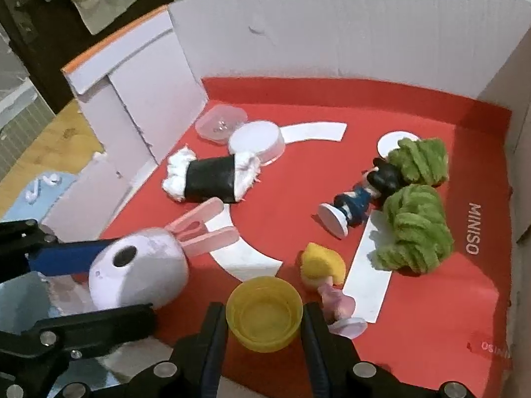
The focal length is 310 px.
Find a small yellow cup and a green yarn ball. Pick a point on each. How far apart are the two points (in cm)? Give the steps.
Small yellow cup: pixel (265, 307), depth ≈ 12.5 cm
Green yarn ball: pixel (422, 245), depth ≈ 11.6 cm
Difference across the image ≈ 7.1 cm
Depth difference = 12.5 − 11.6 = 0.9 cm
Straight-line distance = √(difference across the image² + depth difference²) = √(7.1² + 0.9²) = 7.2 cm
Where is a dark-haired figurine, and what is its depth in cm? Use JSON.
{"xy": [348, 209], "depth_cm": 14.8}
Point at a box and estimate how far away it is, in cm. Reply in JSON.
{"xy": [452, 46], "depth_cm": 13.5}
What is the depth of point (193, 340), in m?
0.092
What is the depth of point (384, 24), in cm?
15.0
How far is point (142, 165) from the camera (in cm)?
23.7
